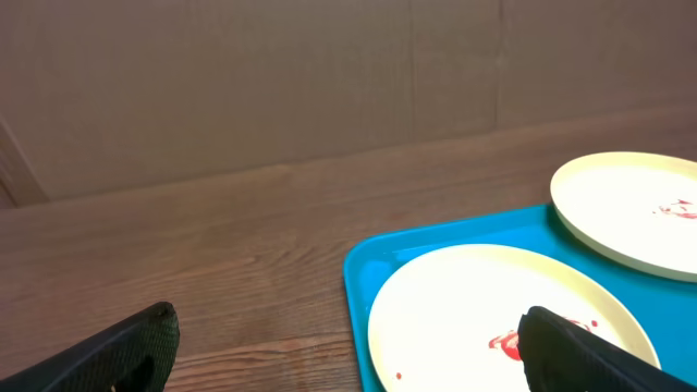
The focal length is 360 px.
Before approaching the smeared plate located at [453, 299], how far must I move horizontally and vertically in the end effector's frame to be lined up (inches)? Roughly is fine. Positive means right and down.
[+3, +5]
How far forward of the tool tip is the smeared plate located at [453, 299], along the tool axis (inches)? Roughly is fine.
6
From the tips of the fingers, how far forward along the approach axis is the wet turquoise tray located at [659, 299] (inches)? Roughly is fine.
6
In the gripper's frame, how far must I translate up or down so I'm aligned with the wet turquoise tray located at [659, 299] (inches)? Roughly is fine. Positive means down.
+5
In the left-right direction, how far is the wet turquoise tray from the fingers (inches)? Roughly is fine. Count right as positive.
+10
